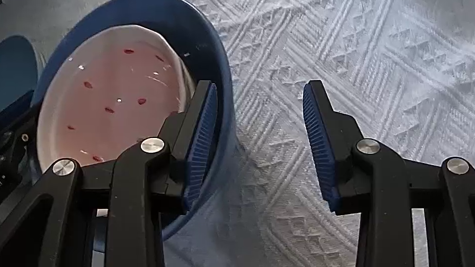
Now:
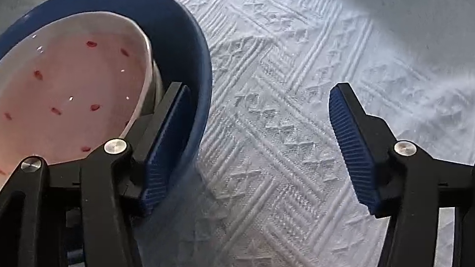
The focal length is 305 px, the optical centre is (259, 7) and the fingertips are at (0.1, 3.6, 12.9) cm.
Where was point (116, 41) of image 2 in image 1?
[148, 48]
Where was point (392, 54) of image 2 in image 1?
[416, 16]
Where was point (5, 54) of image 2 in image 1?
[52, 80]
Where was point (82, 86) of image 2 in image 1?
[127, 86]
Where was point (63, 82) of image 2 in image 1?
[110, 86]
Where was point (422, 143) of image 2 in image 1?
[439, 112]
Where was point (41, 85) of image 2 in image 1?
[92, 91]
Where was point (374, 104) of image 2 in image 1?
[397, 71]
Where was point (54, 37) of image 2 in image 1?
[91, 53]
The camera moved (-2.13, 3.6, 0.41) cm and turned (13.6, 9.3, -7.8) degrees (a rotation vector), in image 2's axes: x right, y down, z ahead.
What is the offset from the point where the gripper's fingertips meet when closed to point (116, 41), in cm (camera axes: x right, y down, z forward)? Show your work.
Same point in image 1: (148, 48)
Lens distortion: significant, but it mostly cancels in the depth
Corrected for the turn = (148, 48) rotated by (-13.6, -9.3, 7.8) degrees = (68, 110)
Disparity in y = 110 - 41 = 69 px
Pixels from centre = 110 - 7 = 103 px
Depth = (focal length × move down - pixels from centre × move ahead) / disparity = (305 × 3.6 - 103 × 0.41) / 69 = (1098 - 42.23) / 69 = 1055.77 / 69 = 15.3 cm
Right of the camera ≈ -7.7 cm
Down from the camera ≈ 1.9 cm
Offset = (right, down, depth) - fingertips = (-7.7, 1.9, 15.3) - (0.1, 3.6, 12.9) = (-7.8, -1.7, 2.4) cm
Between the fingers? no
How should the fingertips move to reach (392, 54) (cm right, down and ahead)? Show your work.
Same point in image 1: (416, 16)
Lens distortion: significant, but it mostly cancels in the depth
Corrected for the turn = (416, 16) rotated by (-13.6, -9.3, 7.8) degrees = (355, 105)
Disparity in y = 105 - 54 = 51 px
Pixels from centre = 105 - 7 = 98 px
Depth = (focal length × move down - pixels from centre × move ahead) / disparity = (305 × 3.6 - 98 × 0.41) / 51 = (1098 - 40.18) / 51 = 1057.82 / 51 = 20.7 cm
Right of the camera ≈ 9.9 cm
Down from the camera ≈ 3.4 cm
Offset = (right, down, depth) - fingertips = (9.9, 3.4, 20.7) - (0.1, 3.6, 12.9) = (9.8, -0.2, 7.8) cm
Between the fingers? no
